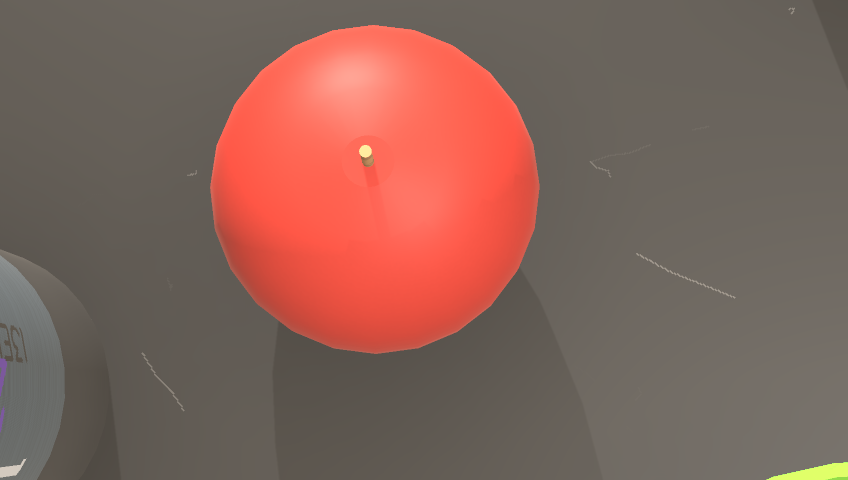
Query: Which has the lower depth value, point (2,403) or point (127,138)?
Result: point (2,403)
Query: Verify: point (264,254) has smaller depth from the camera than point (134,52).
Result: yes
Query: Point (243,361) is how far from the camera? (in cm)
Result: 32.8
